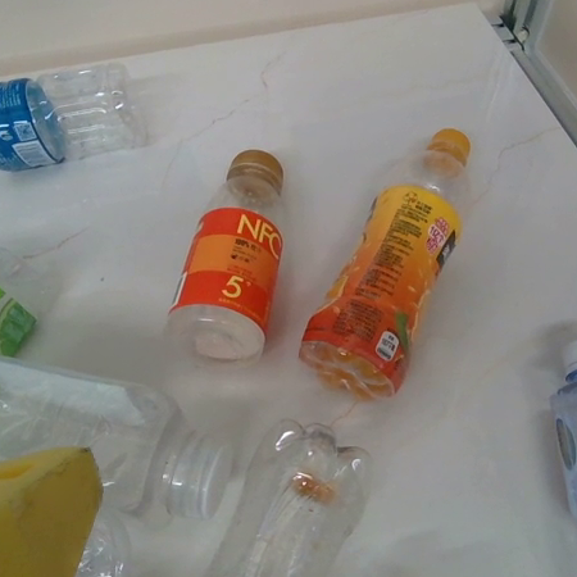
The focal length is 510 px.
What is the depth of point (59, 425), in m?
0.241
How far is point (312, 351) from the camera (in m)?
0.283
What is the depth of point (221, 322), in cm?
28.2
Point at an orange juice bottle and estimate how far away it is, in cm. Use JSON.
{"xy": [358, 337], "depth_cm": 26.8}
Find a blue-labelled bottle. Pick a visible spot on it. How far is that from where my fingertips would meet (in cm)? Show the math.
Where the fingertips would meet: pixel (344, 476), depth ≈ 9.4 cm
Blue-labelled bottle: pixel (22, 123), depth ≈ 37.0 cm
Ahead = object depth - fingertip depth = 37.0 - 9.4 = 27.6 cm
Right of the fingertips ≈ -23.5 cm
Down from the fingertips ≈ -16.2 cm
Distance = √(ahead² + right² + down²) = √(27.6² + (-23.5)² + (-16.2)²) = 39.7 cm
